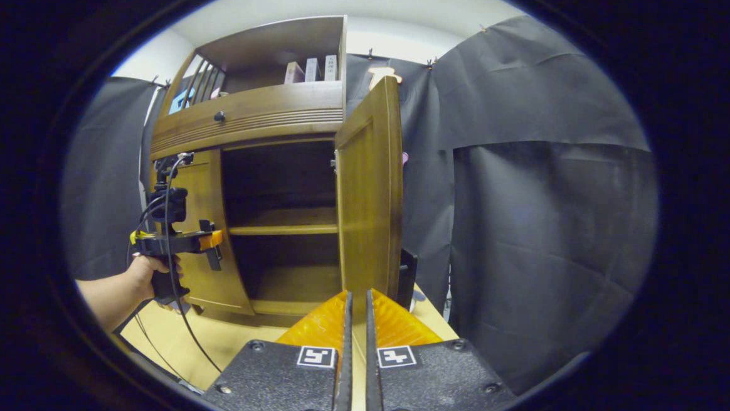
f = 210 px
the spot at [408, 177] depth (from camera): 107.2 centimeters
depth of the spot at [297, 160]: 69.5 centimeters
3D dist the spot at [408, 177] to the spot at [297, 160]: 61.3 centimeters
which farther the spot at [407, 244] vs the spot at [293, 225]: the spot at [407, 244]
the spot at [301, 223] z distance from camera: 47.2 centimeters
